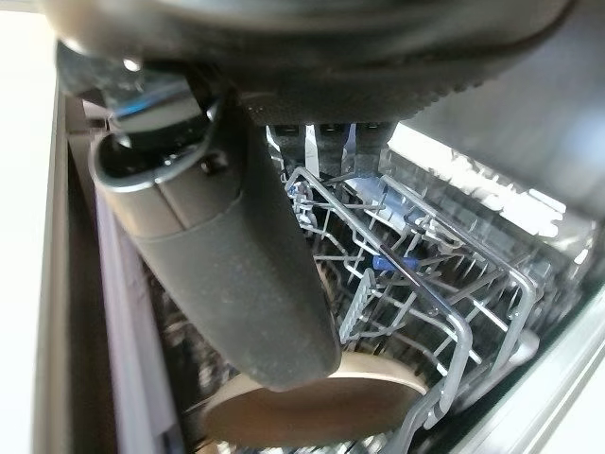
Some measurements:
Quick one: depth of point column 273, row 171? No need to be exact.
about 61 mm
Quick one: depth of point column 287, row 315? No need to be exact.
about 70 mm
Quick one: depth of point column 76, row 46? No need to be exact.
about 44 mm
Quick one: depth of point column 226, row 305? No need to be exact.
about 63 mm
